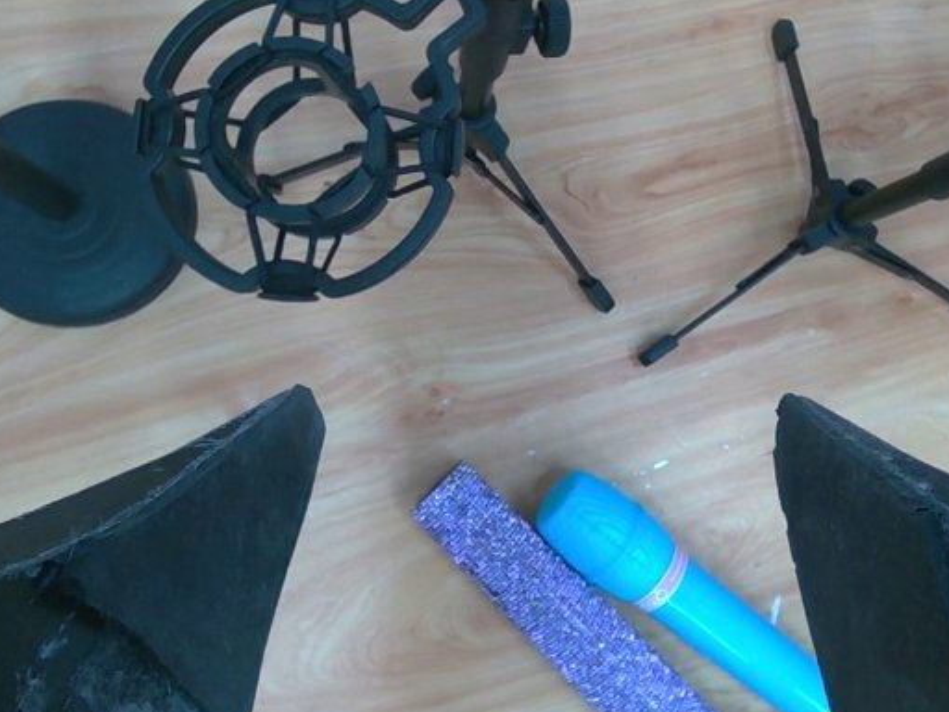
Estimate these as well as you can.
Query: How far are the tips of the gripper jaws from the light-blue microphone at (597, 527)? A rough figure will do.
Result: About 24 centimeters.
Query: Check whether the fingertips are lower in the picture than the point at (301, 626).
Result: No.
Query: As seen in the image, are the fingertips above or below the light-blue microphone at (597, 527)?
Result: Above.
